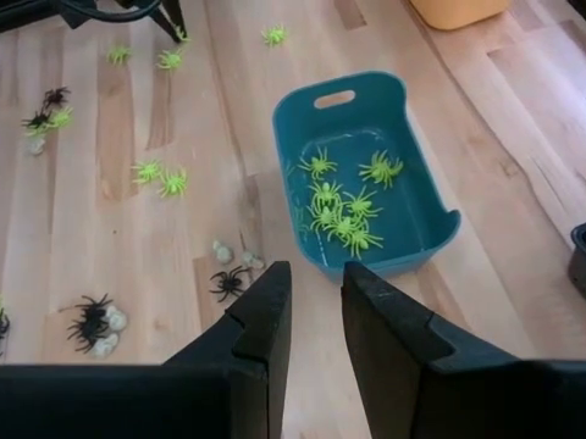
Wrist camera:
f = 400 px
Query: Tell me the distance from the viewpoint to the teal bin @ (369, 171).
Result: It's 327 millimetres away.
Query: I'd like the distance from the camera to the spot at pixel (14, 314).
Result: I'd estimate 332 millimetres.
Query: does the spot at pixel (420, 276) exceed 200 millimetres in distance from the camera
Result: Yes.
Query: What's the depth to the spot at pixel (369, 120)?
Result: About 339 millimetres from the camera.
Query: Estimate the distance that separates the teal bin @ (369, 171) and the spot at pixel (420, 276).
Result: It comes to 94 millimetres.
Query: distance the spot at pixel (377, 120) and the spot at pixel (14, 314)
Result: Best guess: 350 millimetres.
